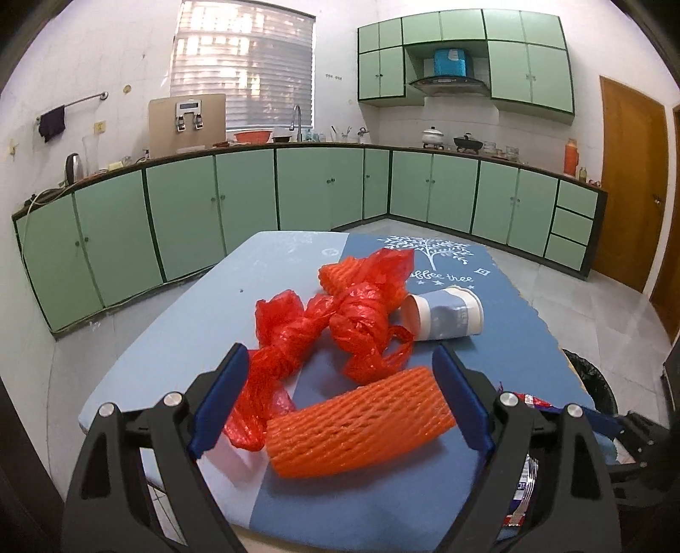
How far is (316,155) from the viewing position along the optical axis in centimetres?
183.9

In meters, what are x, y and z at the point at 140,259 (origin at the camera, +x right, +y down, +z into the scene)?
(-1.159, -0.114, 1.168)

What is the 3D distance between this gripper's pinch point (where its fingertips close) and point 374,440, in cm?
6.7

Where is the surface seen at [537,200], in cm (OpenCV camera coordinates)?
(161.7, -65.5, 165.2)

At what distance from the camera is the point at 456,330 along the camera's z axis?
0.258 m

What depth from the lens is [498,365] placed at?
9.40 inches

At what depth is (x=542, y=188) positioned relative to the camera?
1.579m

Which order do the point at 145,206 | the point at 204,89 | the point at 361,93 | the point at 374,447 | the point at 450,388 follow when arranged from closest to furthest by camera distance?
1. the point at 450,388
2. the point at 374,447
3. the point at 145,206
4. the point at 204,89
5. the point at 361,93

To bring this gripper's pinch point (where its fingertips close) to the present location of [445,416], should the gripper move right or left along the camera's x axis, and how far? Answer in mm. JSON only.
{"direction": "right", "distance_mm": 73}

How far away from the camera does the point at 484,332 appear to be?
0.290 metres

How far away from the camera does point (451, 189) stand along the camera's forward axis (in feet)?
7.187

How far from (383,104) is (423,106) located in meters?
0.496

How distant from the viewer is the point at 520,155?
198.3 cm

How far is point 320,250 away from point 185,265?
128.9 cm

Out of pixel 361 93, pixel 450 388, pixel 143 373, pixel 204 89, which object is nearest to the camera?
pixel 450 388

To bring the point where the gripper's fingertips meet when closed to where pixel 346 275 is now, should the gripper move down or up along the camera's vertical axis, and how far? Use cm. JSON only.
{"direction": "up", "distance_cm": 4.0}

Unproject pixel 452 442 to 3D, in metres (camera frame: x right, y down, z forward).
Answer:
(0.088, 0.129, 0.166)

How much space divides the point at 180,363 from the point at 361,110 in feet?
10.741

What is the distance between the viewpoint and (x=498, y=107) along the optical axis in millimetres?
1842

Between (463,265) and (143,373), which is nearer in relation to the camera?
(143,373)

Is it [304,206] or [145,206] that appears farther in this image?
[304,206]

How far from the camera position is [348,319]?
0.734 ft

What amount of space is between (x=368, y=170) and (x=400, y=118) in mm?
1169

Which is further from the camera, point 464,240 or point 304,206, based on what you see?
point 464,240

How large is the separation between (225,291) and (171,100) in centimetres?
162.9

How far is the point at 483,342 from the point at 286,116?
2.515m

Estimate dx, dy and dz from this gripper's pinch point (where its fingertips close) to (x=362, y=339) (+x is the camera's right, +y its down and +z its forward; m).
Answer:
(0.017, 0.014, 0.082)
